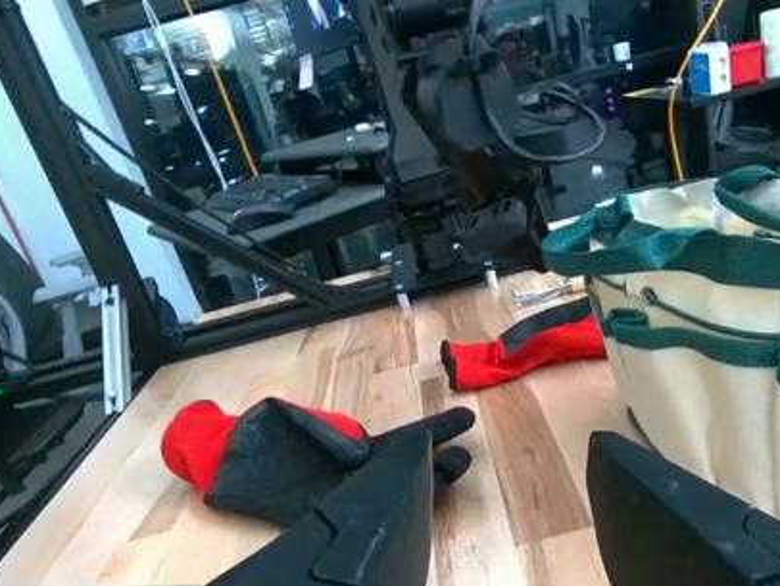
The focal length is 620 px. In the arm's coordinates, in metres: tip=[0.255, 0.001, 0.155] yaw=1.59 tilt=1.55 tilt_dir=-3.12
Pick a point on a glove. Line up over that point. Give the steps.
Glove: at (554, 337)
Going straight down, the gripper lands: below the picture
Gap right in the picture ≈ 0.034 m
Gap up in the picture ≈ 0.374 m
Picture right, in the arm's axes = (cos(yaw), sin(yaw)) = (cos(1.59), sin(1.59)) = (-0.019, 1.000)
Picture up, in the arm's axes = (-sin(yaw), cos(yaw)) = (-1.000, -0.019)
Move = gap right * picture right + gap up * picture up = 0.034 * (-0.019, 1.000) + 0.374 * (-1.000, -0.019) = (-0.375, 0.027) m
Target = tip + move = (0.255, 0.001) + (-0.375, 0.027) = (-0.120, 0.028) m
Length of the move = sqrt((-0.375)^2 + 0.027^2) = 0.376 m
Lined up already (within 0.02 m)? 0.376 >= 0.02, so no
